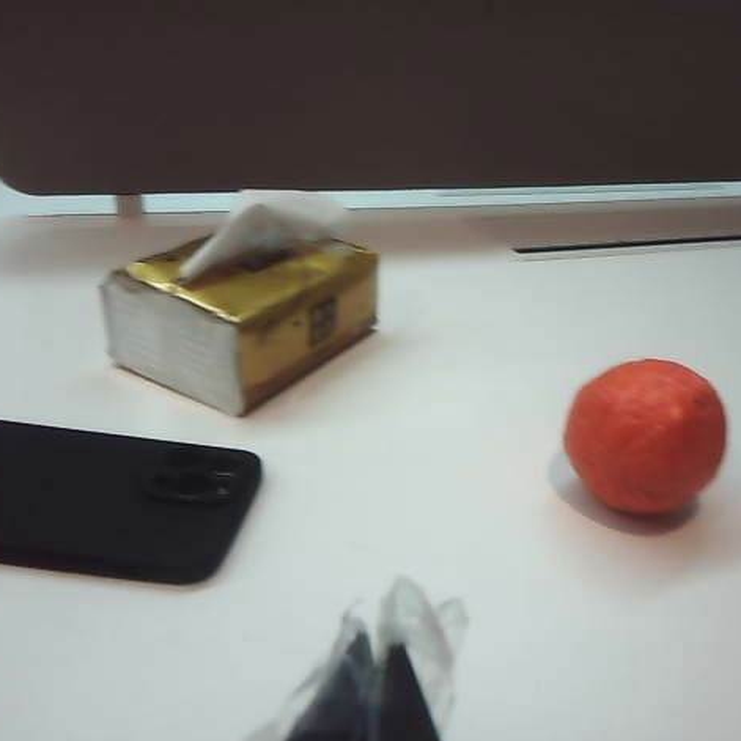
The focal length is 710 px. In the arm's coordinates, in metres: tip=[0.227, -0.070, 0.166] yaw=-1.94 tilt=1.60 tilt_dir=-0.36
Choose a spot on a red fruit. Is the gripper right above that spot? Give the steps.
Red fruit: at (645, 436)
Spot straight below the gripper: below the image
Offset right in the image ≈ 0.098 m
Offset up in the image ≈ 0.198 m
Image right, in the arm's axes = (cos(yaw), sin(yaw)) = (cos(-1.94), sin(-1.94)) = (-0.361, -0.933)
Image up, in the arm's axes = (-sin(yaw), cos(yaw)) = (0.933, -0.361)
Move = offset right × image right + offset up × image up = 0.098 × (-0.361, -0.933) + 0.198 × (0.933, -0.361) = (0.149, -0.163) m
New position = tip + move = (0.227, -0.070) + (0.149, -0.163) = (0.376, -0.233) m
Distance to move = √(0.149² + (-0.163)²) = 0.221 m
Lined up (within 0.02 m)? 0.221 ≥ 0.02, so no
